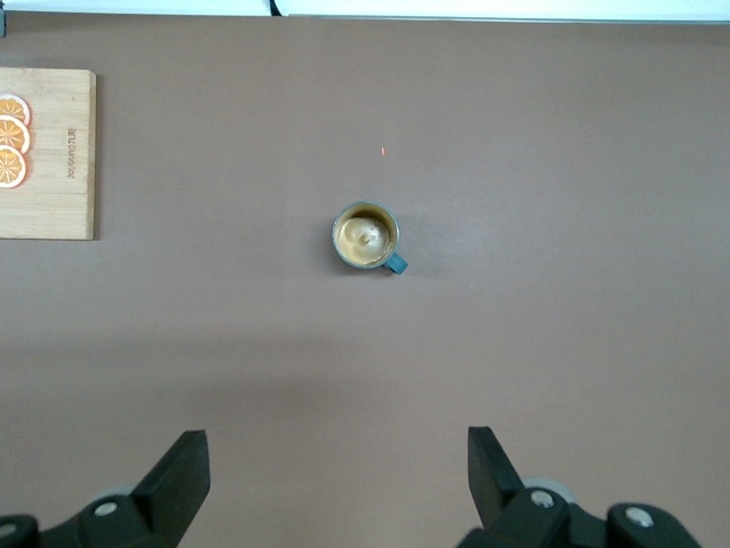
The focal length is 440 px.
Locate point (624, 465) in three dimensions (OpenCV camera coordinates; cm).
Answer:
(37.7, 27.8, 64.2)

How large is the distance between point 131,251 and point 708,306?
84.4 cm

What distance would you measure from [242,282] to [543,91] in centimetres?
51.6

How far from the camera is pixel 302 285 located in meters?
0.636

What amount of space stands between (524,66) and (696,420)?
576mm

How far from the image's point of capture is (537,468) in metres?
0.641

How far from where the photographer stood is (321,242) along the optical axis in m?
0.636

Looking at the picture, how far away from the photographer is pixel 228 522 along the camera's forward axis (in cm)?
63.8

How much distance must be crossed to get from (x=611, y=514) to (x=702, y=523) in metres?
0.762

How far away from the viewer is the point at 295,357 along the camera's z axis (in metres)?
0.637

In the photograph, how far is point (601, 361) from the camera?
640mm

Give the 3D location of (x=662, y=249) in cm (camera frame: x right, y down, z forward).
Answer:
(43.0, -3.9, 63.9)

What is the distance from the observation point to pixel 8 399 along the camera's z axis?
63.4 centimetres

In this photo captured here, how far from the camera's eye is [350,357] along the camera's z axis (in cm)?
63.7

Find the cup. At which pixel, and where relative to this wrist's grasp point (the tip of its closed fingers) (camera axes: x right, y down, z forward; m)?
[365,238], offset (0.007, -0.114, 0.471)
